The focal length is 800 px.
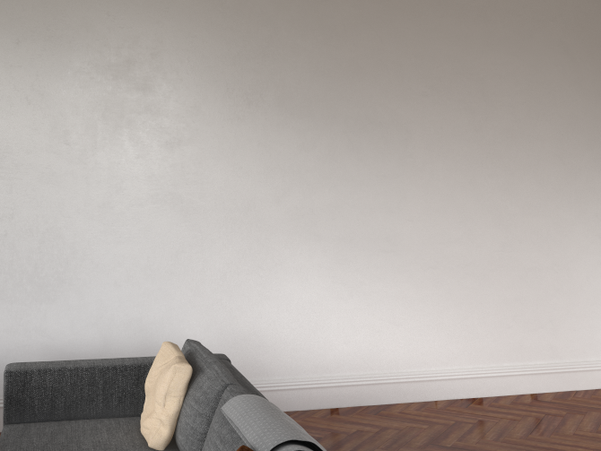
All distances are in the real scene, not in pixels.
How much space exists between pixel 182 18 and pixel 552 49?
304cm

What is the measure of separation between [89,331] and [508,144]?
354 cm

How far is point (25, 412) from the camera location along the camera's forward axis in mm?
4360

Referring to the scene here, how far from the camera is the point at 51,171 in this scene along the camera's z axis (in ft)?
17.7

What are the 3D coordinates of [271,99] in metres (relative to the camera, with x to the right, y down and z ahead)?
(-0.21, -0.92, 5.81)

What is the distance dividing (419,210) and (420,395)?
1.47 m

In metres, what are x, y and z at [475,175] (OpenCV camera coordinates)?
(1.41, -0.40, 6.34)

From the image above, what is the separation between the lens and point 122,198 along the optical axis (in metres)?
5.54

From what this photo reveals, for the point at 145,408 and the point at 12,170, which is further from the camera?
the point at 12,170

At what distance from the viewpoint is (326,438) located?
17.3ft

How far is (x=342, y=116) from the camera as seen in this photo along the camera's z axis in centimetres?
598

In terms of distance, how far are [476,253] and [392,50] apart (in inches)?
68.8

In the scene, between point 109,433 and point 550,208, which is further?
point 550,208

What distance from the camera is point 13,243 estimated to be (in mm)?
5349

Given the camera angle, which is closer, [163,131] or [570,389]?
[163,131]

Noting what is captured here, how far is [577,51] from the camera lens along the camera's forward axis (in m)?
6.57

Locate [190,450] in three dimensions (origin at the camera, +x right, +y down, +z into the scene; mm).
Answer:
(-491, 1009, 3589)

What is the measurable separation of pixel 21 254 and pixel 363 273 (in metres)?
2.45

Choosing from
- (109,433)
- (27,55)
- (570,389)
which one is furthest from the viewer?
(570,389)

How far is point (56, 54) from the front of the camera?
537 cm

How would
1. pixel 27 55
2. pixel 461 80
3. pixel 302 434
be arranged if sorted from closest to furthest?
pixel 302 434
pixel 27 55
pixel 461 80

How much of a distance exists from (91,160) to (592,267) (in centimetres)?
419

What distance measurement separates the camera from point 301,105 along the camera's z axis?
589 cm
